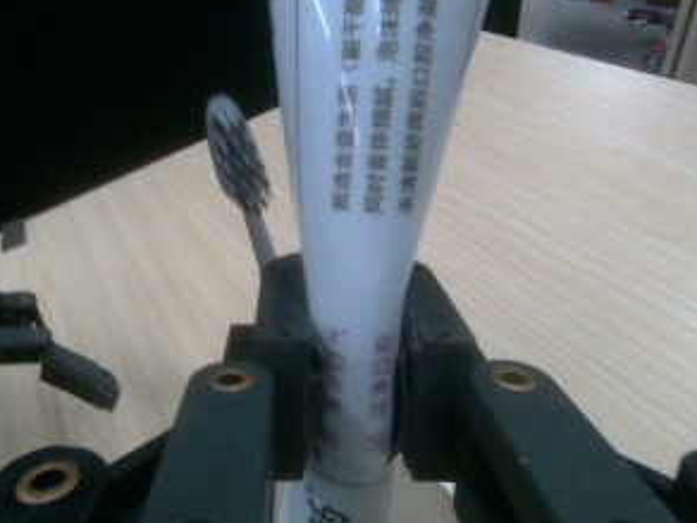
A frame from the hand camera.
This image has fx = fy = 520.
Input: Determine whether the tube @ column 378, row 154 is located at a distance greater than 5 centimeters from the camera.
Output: yes
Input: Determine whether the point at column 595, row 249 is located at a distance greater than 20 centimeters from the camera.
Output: yes
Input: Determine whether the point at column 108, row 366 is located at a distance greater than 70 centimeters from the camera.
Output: no
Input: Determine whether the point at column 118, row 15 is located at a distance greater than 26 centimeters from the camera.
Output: yes
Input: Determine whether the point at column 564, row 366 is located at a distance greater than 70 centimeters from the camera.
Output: no
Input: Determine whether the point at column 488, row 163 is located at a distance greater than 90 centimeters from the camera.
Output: no
